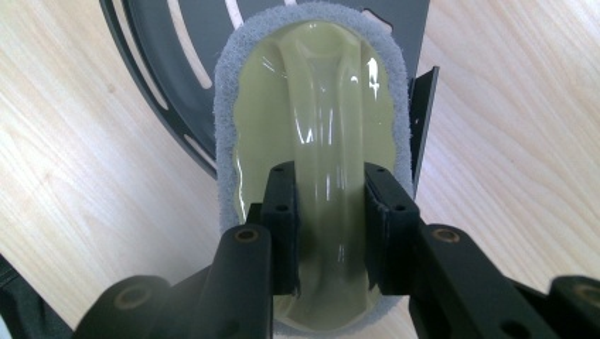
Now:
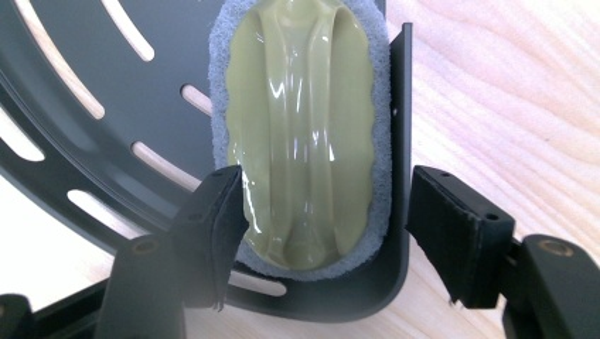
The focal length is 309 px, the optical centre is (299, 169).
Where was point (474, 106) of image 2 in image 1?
[468, 129]
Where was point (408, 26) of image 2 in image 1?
[436, 68]
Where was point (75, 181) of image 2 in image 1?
[185, 129]
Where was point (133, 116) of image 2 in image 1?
hidden
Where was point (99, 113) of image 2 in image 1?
[207, 85]
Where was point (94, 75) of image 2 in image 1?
[210, 57]
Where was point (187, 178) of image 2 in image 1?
hidden
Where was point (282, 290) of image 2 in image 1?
hidden
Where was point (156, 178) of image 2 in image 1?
hidden
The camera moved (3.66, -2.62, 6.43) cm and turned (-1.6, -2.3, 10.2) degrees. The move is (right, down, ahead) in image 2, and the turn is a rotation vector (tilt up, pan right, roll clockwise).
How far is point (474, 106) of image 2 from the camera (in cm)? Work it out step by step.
Match in image 1: (468, 129)
Lens distortion: small
With the camera's turn undone = (468, 129) rotated by (1.6, 2.3, -10.2) degrees = (474, 88)
Parallax in y = 88 - 106 = -18 px
Pixels from centre = 88 - 169 = -81 px
Depth = (focal length * move down - pixels from centre * move ahead) / parallax = (309 * (-2.62) - (-81) * 6.43) / (-18) = (-809.58 - (-520.83)) / (-18) = -288.75 / (-18) = 16.0 cm
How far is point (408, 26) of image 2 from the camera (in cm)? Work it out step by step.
Match in image 1: (436, 68)
Lens distortion: small
With the camera's turn undone = (436, 68) rotated by (1.6, 2.3, -10.2) degrees = (431, 32)
Parallax in x = 431 - 408 = 23 px
Pixels from centre = 431 - 299 = 132 px
Depth = (focal length * move right - pixels from centre * move ahead) / parallax = (309 * 3.66 - 132 * 6.43) / 23 = (1130.94 - 848.76) / 23 = 282.18 / 23 = 12.3 cm
